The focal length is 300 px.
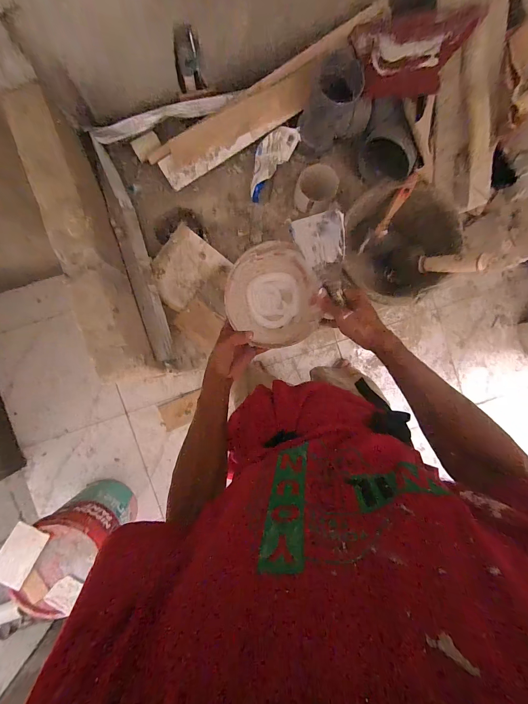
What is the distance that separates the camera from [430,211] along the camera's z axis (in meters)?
0.600

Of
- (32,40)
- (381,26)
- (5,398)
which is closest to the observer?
(32,40)

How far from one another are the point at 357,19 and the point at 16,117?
659 millimetres

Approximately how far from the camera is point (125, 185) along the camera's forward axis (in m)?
0.684

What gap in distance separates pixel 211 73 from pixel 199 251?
14.49 inches

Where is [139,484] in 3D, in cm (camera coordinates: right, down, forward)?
(-58.5, 62.1, 138.6)

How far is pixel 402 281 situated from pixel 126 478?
1.408 metres

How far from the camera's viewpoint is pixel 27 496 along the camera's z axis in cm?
138.9

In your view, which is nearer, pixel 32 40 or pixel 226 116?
pixel 32 40

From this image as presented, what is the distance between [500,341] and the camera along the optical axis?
1.475m

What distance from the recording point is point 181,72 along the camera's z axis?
0.622m

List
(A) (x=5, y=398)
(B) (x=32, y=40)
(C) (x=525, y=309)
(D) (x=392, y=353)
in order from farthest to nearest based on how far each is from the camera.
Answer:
(C) (x=525, y=309) → (A) (x=5, y=398) → (B) (x=32, y=40) → (D) (x=392, y=353)

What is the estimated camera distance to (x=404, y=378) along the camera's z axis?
0.423 metres

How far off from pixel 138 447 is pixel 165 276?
99.9 centimetres

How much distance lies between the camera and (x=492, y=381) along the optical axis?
4.805ft

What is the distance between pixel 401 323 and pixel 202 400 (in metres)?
1.206

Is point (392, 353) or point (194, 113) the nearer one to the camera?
point (392, 353)

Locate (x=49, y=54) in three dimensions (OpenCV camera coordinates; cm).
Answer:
(-37.6, -51.9, 52.4)

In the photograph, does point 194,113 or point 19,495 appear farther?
point 19,495

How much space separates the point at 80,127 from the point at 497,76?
0.839 m

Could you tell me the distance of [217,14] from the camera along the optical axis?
56.8 centimetres

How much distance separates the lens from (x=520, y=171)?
2.316ft

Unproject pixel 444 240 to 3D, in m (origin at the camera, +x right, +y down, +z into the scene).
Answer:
(0.365, -0.225, 0.605)
